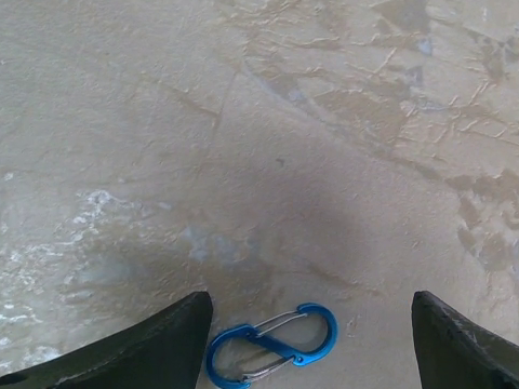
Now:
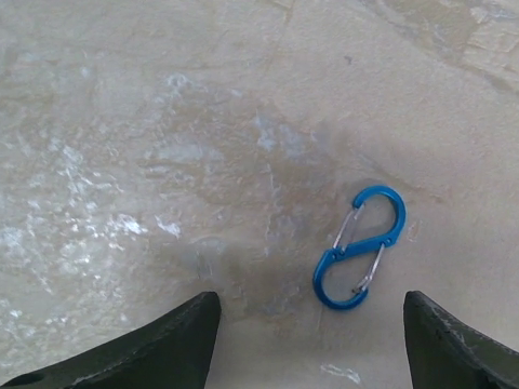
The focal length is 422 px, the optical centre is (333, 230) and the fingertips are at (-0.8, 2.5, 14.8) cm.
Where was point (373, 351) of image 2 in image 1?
out of view
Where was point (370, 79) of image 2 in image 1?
[303, 180]
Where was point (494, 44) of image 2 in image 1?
[423, 136]
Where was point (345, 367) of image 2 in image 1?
out of view
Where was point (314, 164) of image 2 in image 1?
[249, 272]
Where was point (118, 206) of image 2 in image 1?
[35, 339]
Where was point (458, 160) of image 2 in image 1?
[393, 252]
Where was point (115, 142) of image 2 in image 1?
[29, 269]
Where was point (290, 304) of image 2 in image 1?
out of view
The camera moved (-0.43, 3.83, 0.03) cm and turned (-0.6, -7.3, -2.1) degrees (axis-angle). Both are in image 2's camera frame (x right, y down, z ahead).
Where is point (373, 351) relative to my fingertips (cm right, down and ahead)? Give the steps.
Same point in image 1: out of view, so can't triangulate
Estimated depth ≈ 16.8 cm
Right of the camera = (x - centre x) × depth / focal length = (373 - 333) × 16.8 / 422 = 1.6 cm
Down from the camera = (y - centre y) × depth / focal length = (351 - 230) × 16.8 / 422 = 4.8 cm
From the fingertips = (right, down, depth) - fingertips = (1.6, 4.8, 16.8) - (-0.8, 2.5, 14.8) = (2.4, 2.3, 2.0) cm
Is that point where the fingertips would close? no
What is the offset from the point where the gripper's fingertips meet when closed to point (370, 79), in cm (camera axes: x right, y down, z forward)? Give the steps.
Same point in image 1: (303, 180)
Lens distortion: small
Without the rotation = (303, 180) rotated by (0.6, 7.3, 2.1) degrees = (359, 175)
Disparity in y = 175 - 79 = 96 px
Pixels from centre = 175 - 230 = -55 px
Depth = (focal length × move down - pixels from centre × move ahead) / disparity = (422 × 3.83 - (-55) × 0.03) / 96 = (1616.26 - (-1.65)) / 96 = 1617.91 / 96 = 16.9 cm
Right of the camera = (x - centre x) × depth / focal length = (370 - 333) × 16.9 / 422 = 1.5 cm
Down from the camera = (y - centre y) × depth / focal length = (79 - 230) × 16.9 / 422 = -6.0 cm
From the fingertips = (right, down, depth) - fingertips = (1.5, -6.0, 16.9) - (-0.8, 2.5, 14.8) = (2.3, -8.5, 2.1) cm
Is that point where the fingertips would close? no
